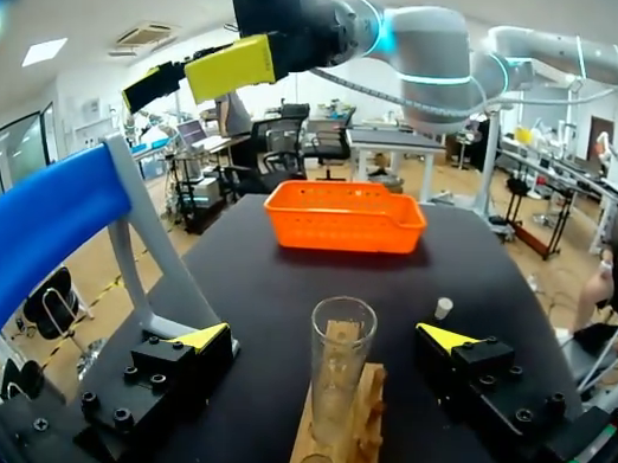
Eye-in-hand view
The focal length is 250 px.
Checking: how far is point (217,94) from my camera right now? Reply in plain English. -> 97 mm from the camera.
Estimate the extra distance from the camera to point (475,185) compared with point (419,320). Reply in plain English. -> 2817 mm.
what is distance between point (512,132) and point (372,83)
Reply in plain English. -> About 3293 mm, straight-line.
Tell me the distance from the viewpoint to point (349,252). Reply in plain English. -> Estimated at 466 mm.
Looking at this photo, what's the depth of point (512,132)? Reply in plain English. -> Roughly 3853 mm from the viewpoint.
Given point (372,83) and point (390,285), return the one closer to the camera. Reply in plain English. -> The nearer one is point (390,285).
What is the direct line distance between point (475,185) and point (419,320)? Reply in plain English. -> Roughly 3744 mm.
